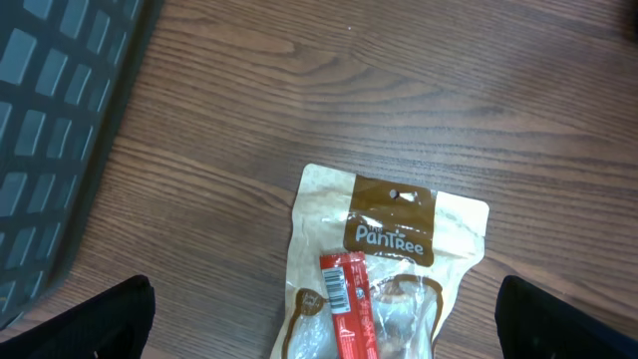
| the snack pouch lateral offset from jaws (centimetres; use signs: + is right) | 7.6 |
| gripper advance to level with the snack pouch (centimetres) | 14.5 |
